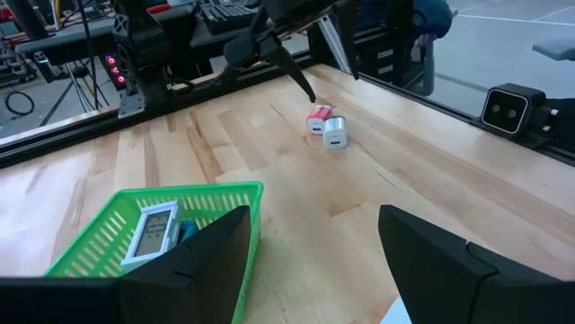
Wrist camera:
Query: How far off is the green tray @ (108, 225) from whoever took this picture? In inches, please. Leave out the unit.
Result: 10.3
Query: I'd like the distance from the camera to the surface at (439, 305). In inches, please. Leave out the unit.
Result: 2.8
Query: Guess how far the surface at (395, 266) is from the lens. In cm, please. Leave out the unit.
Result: 9.3
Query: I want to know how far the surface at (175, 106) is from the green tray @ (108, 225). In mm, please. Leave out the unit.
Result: 365
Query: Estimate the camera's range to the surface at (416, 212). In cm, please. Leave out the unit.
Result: 26.7
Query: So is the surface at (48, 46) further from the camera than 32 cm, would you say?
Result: Yes.
